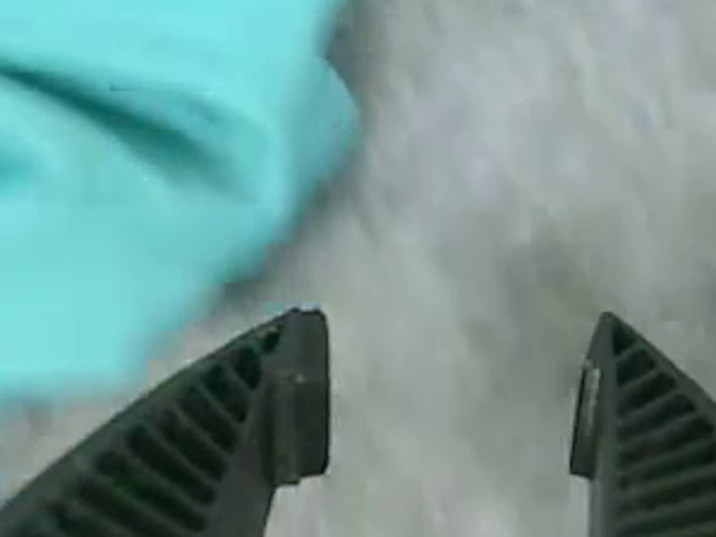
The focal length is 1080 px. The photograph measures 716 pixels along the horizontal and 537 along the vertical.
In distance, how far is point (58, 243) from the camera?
17.3cm

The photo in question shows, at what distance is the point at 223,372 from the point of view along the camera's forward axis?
0.123m

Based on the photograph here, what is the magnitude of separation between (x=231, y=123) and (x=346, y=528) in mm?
73

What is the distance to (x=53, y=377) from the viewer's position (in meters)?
0.179

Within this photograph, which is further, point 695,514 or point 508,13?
point 508,13

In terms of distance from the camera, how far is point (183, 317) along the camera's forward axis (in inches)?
7.04

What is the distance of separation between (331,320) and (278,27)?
49 mm

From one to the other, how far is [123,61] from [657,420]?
0.326 ft

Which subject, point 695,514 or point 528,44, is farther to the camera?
point 528,44

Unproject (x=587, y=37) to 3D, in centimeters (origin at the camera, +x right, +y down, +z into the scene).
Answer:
(3.7, -3.8, 17.2)

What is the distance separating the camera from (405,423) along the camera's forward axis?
0.186 metres

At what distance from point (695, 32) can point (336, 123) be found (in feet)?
0.200

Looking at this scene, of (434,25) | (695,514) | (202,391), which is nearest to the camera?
(695,514)

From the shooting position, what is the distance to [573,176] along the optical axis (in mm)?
176

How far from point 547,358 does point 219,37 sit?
0.077 metres

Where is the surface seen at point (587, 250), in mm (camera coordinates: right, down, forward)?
(38, -3, 180)

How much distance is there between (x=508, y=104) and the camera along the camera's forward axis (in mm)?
173

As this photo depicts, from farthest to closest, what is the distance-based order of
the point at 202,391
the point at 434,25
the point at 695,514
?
the point at 434,25 → the point at 202,391 → the point at 695,514

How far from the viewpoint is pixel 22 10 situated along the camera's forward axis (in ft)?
0.549

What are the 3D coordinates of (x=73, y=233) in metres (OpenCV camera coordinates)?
(-0.045, -0.006, 0.173)

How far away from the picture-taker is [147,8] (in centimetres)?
16.7

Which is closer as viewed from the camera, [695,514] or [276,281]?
[695,514]
